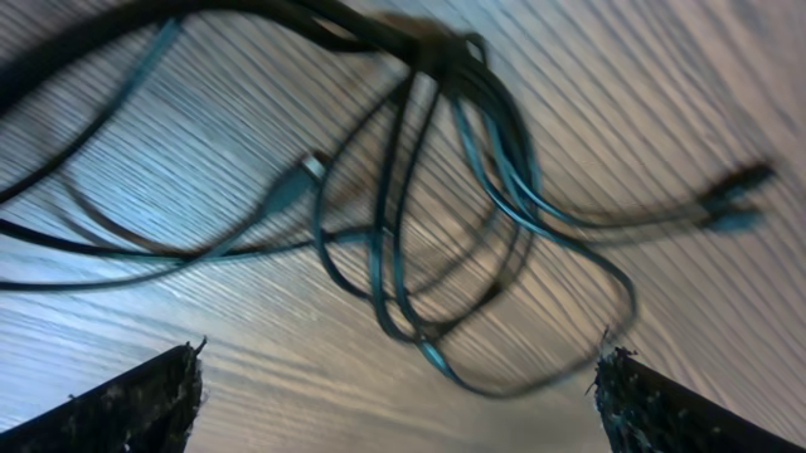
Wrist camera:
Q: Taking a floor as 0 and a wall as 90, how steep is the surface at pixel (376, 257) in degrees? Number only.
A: 1
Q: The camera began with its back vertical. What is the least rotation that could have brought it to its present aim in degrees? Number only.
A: 57
